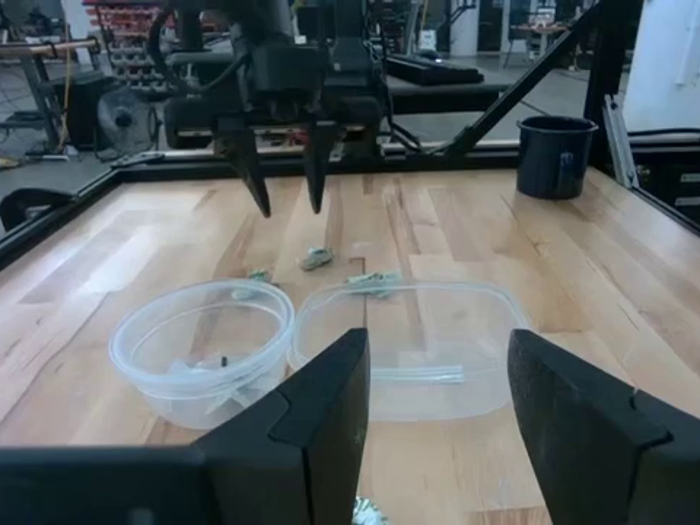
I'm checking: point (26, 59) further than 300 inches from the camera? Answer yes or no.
No.
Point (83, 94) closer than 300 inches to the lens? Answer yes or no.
Yes.
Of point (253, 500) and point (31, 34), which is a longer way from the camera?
Point (31, 34), it's more distant.
